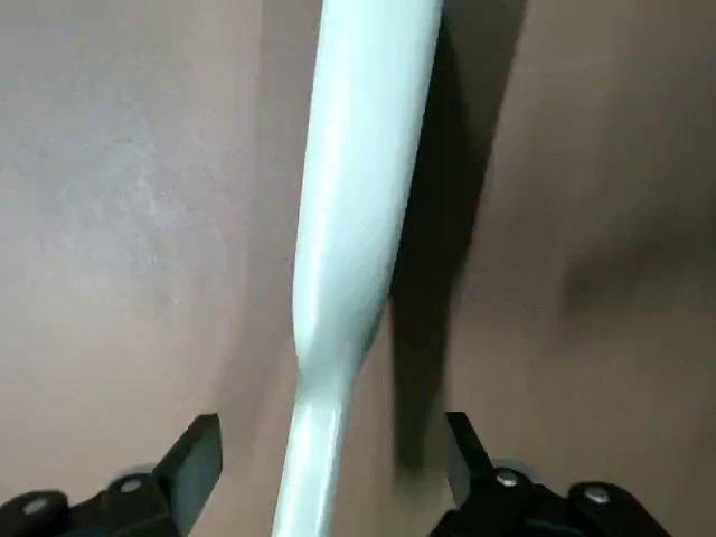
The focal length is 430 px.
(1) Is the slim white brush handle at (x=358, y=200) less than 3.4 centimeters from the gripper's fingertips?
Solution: No
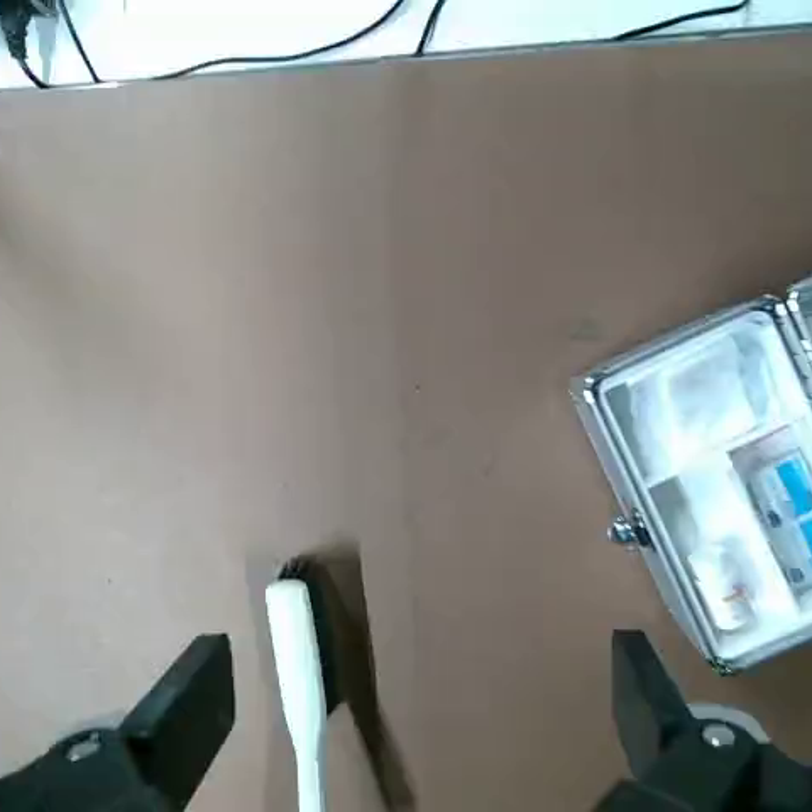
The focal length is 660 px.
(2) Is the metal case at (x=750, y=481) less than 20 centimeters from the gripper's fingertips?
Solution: No
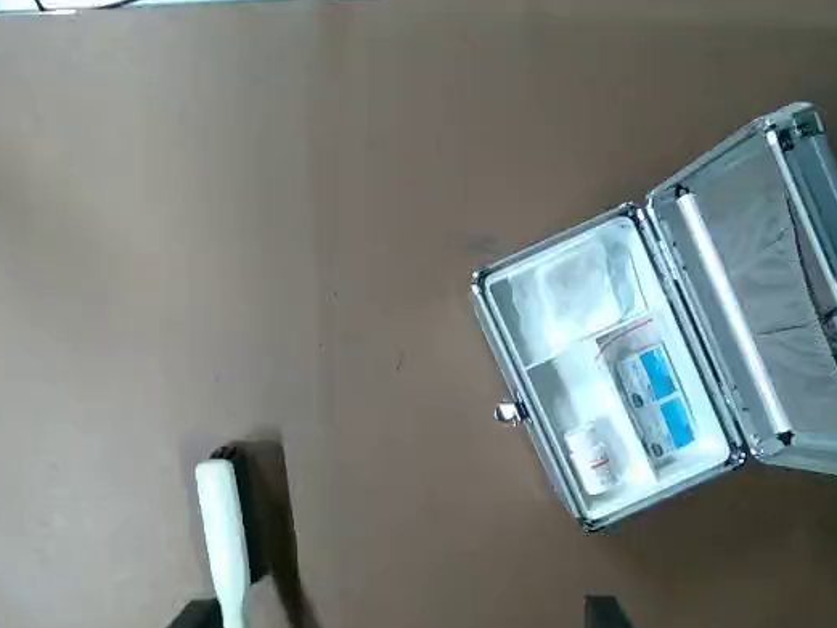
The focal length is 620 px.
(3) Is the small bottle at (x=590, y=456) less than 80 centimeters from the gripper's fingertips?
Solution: Yes
